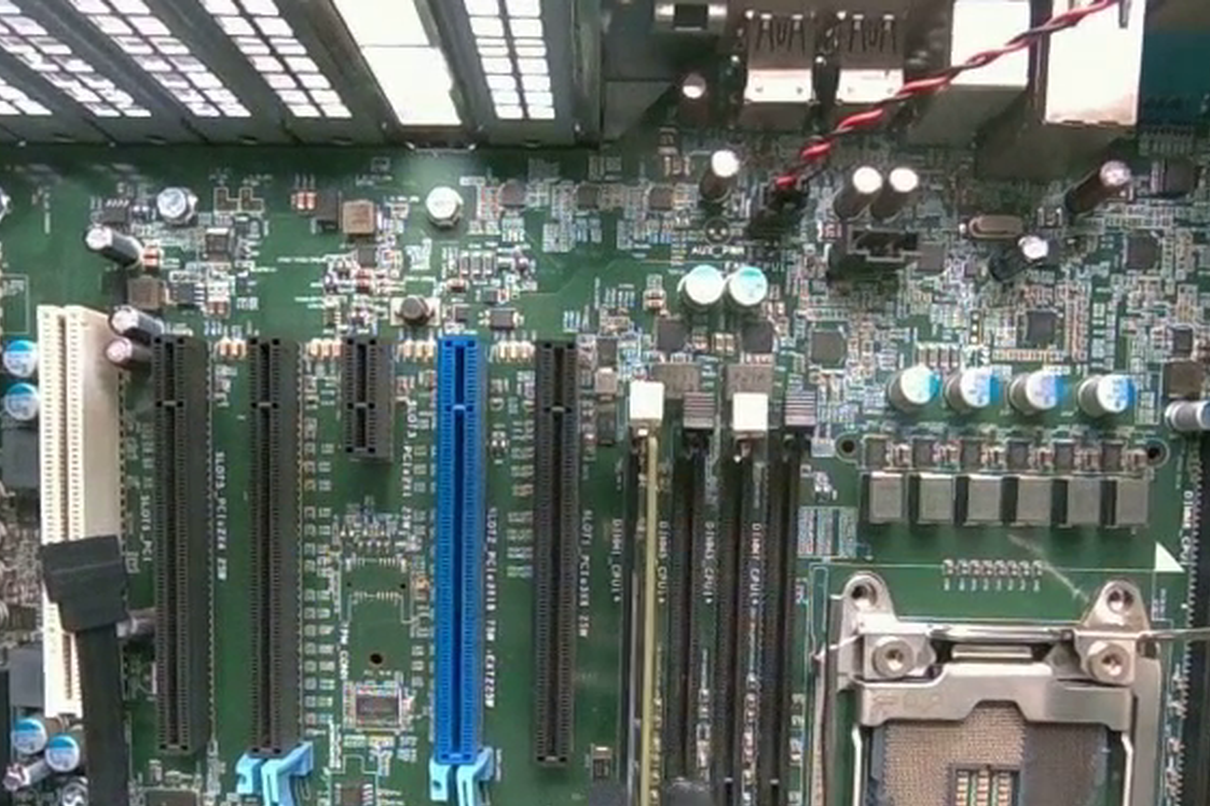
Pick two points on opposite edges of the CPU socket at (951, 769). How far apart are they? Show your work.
True span: about 7.7 cm
Opposite edges: (814, 766), (1155, 775)
Span in pixels = sqrt((1155 - 814)^2 + (775 - 766)^2) = 341 px
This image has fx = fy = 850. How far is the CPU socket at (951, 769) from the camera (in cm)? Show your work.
Distance from the camera = focal length * true span / span in pixels = 850 * 7.7 / 341 = 19.2 cm
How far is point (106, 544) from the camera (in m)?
0.173
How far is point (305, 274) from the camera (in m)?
0.186
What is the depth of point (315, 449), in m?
0.188
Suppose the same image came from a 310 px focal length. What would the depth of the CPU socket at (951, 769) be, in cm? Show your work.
Distance from the camera = focal length * true span / span in pixels = 310 * 7.7 / 341 = 7.0 cm
